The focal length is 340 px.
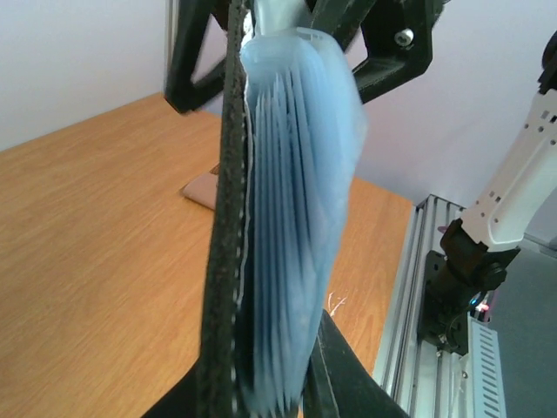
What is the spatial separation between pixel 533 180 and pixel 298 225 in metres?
0.42

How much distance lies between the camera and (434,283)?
21.15 inches

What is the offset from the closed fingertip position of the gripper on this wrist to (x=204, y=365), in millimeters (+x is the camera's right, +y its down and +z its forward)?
(-13, -7, -37)

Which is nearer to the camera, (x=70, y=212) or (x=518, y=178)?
(x=518, y=178)

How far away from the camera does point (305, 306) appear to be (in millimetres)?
63

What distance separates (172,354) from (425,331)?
346 mm

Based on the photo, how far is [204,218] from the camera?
576 mm

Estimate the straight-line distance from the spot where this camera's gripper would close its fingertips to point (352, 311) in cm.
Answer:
43.2

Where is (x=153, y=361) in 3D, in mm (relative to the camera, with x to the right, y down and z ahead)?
(-138, 175, 381)

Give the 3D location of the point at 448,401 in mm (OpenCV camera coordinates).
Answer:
(215, 242, 420)

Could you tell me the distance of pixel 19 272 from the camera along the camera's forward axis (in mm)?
428

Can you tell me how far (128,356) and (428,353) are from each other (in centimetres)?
38.9

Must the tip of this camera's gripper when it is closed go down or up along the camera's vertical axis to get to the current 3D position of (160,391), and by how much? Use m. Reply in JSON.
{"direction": "down", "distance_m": 0.163}

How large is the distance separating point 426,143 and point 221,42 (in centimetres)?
52.8

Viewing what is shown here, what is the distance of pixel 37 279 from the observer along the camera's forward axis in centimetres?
42.5

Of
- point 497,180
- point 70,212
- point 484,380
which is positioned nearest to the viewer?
point 497,180

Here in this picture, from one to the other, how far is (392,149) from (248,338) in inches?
30.58

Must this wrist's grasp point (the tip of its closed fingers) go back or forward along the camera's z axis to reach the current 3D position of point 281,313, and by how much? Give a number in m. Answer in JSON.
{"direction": "back", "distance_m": 0.034}

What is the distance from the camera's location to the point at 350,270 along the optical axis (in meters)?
0.56

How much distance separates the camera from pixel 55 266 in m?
0.44

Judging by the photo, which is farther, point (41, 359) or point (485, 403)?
point (485, 403)

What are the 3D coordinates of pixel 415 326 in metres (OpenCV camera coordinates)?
(0.207, 0.177, 0.500)

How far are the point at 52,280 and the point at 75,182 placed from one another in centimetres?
20.5

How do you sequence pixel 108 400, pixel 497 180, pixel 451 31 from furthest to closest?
1. pixel 451 31
2. pixel 497 180
3. pixel 108 400

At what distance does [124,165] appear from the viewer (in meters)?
0.64

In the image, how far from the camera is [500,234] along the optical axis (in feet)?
1.38

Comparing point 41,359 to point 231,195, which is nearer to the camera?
point 231,195
